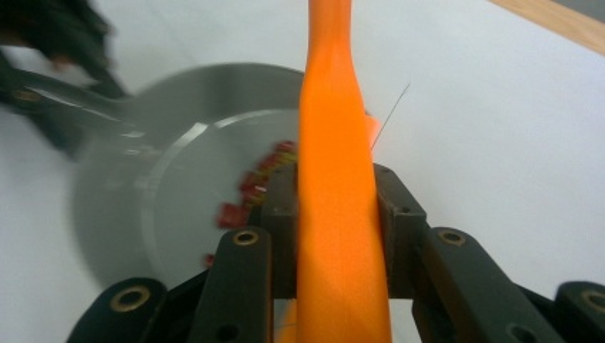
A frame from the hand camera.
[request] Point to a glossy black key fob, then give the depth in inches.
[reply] I don't see any glossy black key fob in this image.
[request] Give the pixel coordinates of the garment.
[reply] No garment in view, so I can't say.
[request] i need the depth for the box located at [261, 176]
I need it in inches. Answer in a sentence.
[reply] I'd need a view that shows the box, and this one doesn't.
